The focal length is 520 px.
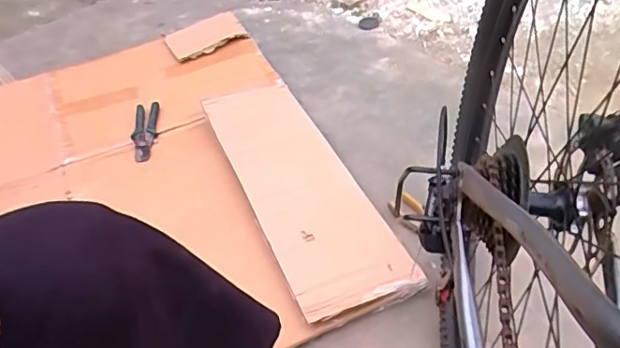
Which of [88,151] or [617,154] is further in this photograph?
[88,151]

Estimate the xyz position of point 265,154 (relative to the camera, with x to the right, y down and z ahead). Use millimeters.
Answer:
(-84, -36, 987)

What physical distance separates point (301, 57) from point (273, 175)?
18.71 inches

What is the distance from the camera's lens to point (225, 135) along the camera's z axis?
3.492 ft

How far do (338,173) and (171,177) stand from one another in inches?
13.20

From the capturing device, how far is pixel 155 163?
1.063 m

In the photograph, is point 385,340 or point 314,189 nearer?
point 385,340

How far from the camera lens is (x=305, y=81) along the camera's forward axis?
1234mm

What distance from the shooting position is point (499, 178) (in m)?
0.492

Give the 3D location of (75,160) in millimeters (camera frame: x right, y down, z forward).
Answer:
(-488, -28, 1090)

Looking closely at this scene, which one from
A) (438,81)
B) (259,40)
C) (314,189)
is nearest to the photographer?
(314,189)

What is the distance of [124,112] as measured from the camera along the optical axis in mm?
1178

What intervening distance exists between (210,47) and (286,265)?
0.652 metres

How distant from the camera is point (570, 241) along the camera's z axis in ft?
1.682

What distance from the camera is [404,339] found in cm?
76.7

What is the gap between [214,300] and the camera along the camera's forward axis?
45.1 centimetres

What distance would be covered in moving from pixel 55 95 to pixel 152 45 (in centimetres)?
26.6

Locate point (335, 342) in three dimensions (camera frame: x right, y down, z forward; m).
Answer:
(0.038, 0.249, 0.771)

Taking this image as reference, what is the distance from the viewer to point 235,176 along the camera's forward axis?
963 millimetres

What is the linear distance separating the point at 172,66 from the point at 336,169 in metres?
0.563

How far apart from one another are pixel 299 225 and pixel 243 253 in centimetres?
10.4

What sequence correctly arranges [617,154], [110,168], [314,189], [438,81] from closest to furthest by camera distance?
1. [617,154]
2. [314,189]
3. [110,168]
4. [438,81]

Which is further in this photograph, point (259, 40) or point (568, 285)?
point (259, 40)
